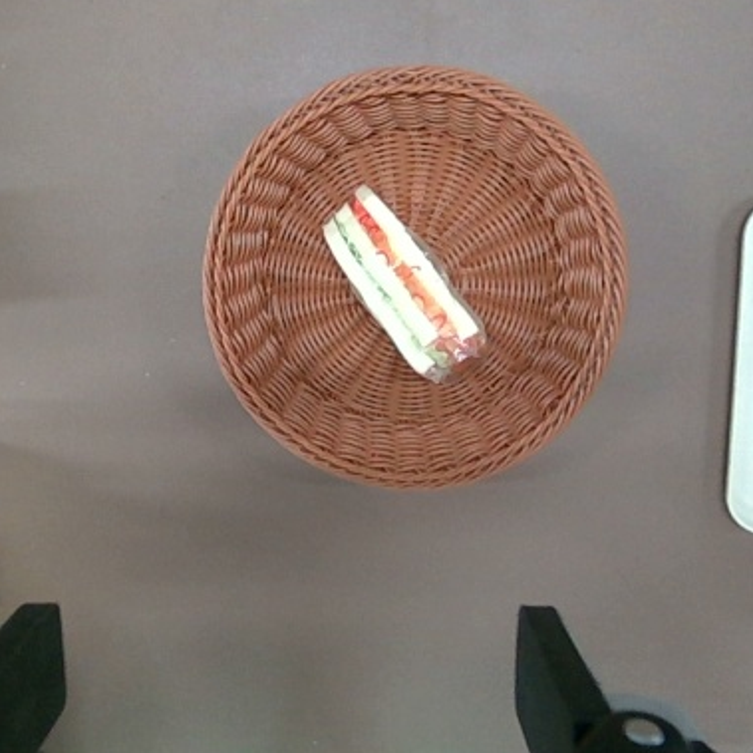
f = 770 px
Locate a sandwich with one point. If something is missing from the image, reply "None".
<402, 285>
